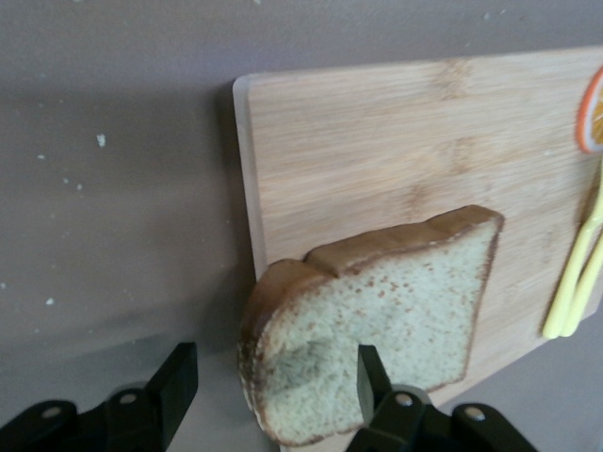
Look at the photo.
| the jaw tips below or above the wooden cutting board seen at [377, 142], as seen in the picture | Below |
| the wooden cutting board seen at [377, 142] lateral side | Right |
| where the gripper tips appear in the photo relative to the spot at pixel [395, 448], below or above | Above |
